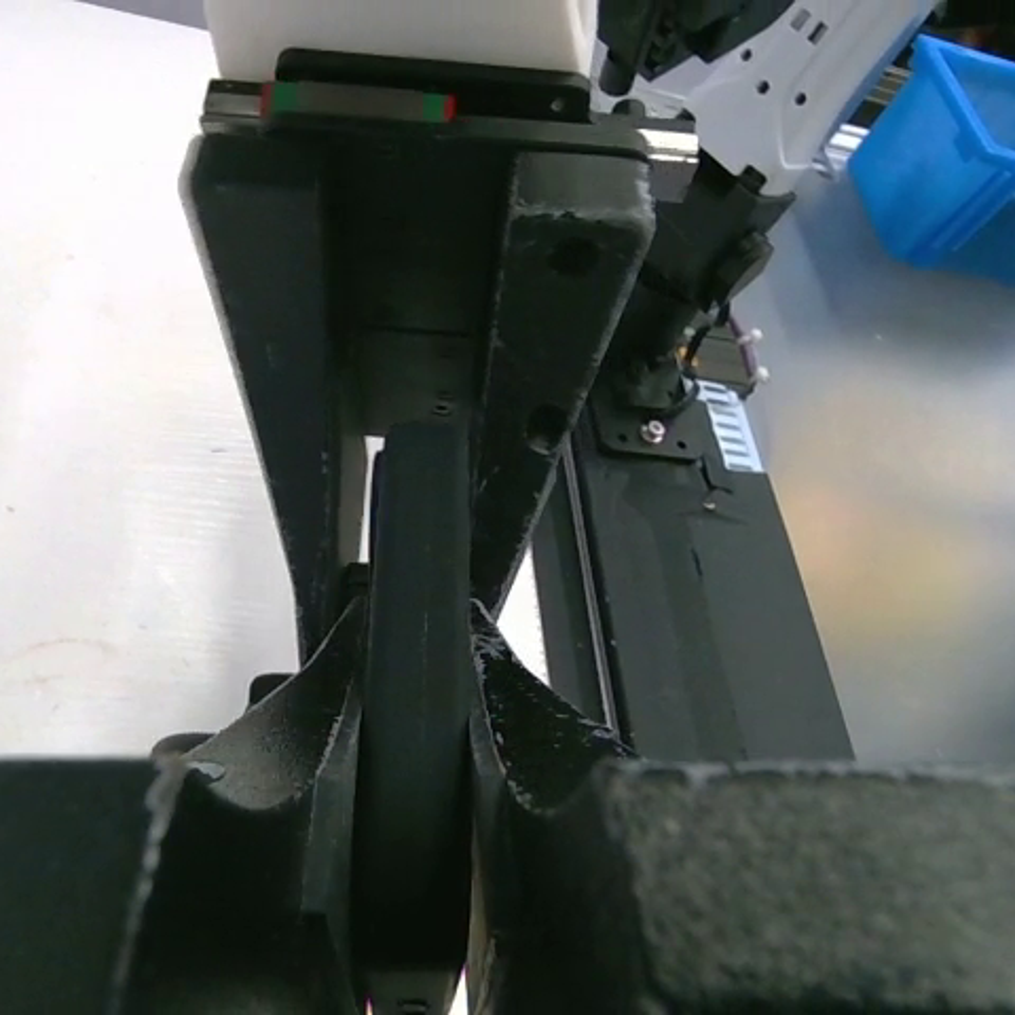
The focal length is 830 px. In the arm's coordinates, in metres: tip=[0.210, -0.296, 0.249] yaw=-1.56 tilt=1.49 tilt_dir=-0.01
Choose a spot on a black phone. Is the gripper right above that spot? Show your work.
Black phone: at (419, 637)
Spot straight below the gripper: (419, 616)
Gap right in the picture: about -0.011 m
Gap up in the picture: about -0.025 m
Picture right, in the arm's axes = (cos(yaw), sin(yaw)) = (cos(-1.56), sin(-1.56)) = (0.011, -1.000)
Picture up, in the arm's axes = (-sin(yaw), cos(yaw)) = (1.000, 0.011)
Move = gap right * picture right + gap up * picture up = -0.011 * (0.011, -1.000) + (-0.025) * (1.000, 0.011) = (-0.025, 0.011) m
Target = tip + move = (0.210, -0.296) + (-0.025, 0.011) = (0.185, -0.285) m
Distance to move = sqrt((-0.025)^2 + 0.011^2) = 0.027 m
Lined up (within 0.02 m)? 0.027 >= 0.02, so no
